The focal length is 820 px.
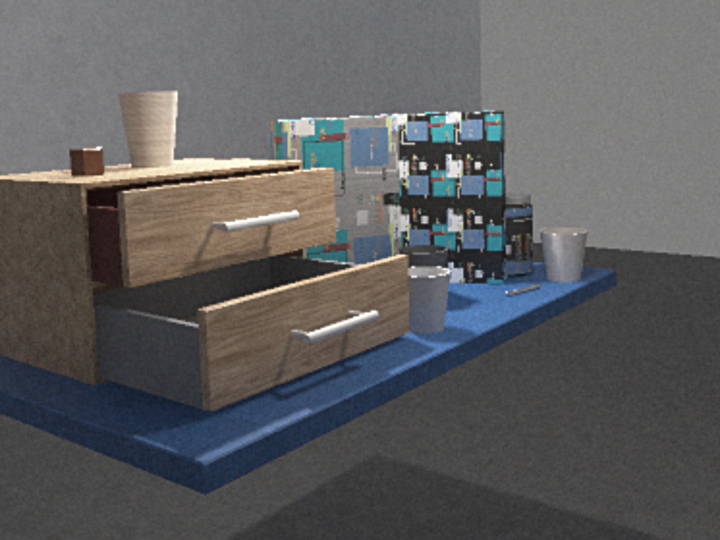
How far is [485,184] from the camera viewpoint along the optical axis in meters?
1.374

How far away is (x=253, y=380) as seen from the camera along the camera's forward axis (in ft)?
2.865

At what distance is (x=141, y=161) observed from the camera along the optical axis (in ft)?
3.703

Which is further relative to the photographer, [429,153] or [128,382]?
[429,153]

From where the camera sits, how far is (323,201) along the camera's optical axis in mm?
1118

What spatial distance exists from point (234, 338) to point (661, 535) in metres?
1.560

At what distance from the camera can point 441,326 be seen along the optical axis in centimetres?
112.3

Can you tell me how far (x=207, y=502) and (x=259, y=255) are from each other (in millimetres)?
1397

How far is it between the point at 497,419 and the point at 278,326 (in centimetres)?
199.6

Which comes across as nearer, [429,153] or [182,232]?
[182,232]

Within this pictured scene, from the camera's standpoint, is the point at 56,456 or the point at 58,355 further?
the point at 56,456

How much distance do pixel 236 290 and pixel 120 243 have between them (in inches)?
12.24

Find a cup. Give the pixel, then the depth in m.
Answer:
(564,253), 1.386 m

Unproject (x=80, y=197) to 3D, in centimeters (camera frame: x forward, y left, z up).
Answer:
(89.8, 31.0, 8.0)

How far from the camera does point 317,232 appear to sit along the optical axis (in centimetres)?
111.5

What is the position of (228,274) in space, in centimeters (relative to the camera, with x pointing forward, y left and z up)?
(115.9, 18.6, -0.7)

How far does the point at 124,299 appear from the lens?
3.357ft

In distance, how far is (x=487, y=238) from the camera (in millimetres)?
1391

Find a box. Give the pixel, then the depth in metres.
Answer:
(456, 189), 1.389 metres
